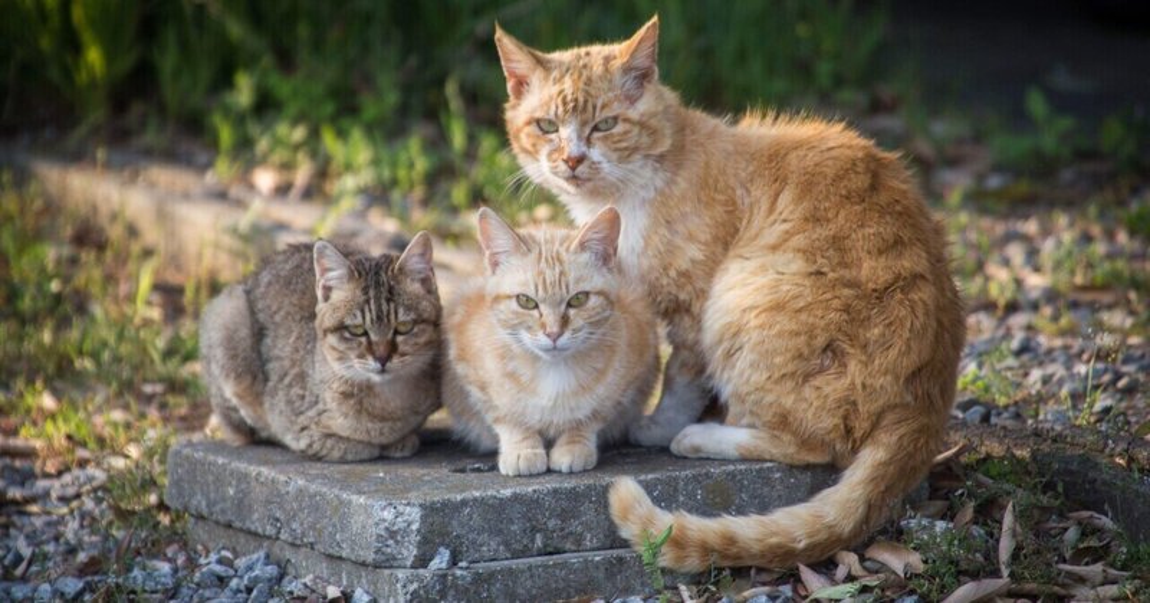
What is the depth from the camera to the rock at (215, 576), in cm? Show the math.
Edge pixels: (194, 576), (235, 574)
Real size across the view ≈ 14.6 cm
Size in the image = √((235 − 194)² + (576 − 574)²) = 41 px
Focal length ≈ 1370 px
Distance = focal length × real size / size in the image = 1370 × 14.6 / 41 = 487.9 cm
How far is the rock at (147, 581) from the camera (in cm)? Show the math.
Edge pixels: (126, 579), (175, 581)
Real size across the view ≈ 17.9 cm
Size in the image = √((175 − 126)² + (581 − 579)²) = 49 px
Distance = focal length × real size / size in the image = 1370 × 17.9 / 49 = 500.5 cm
